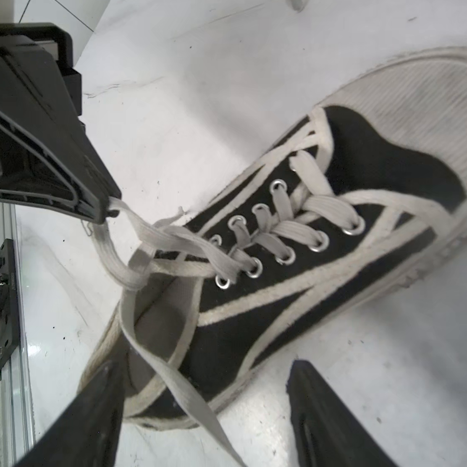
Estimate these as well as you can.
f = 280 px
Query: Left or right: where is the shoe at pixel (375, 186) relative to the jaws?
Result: Measured against the claw, the shoe at pixel (375, 186) lies right.
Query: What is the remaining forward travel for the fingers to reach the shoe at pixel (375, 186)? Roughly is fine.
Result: The approach depth from the fingertips to the shoe at pixel (375, 186) is about 5 centimeters.
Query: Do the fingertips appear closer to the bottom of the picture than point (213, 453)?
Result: No.
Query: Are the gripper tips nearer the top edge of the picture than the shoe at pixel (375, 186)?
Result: No.
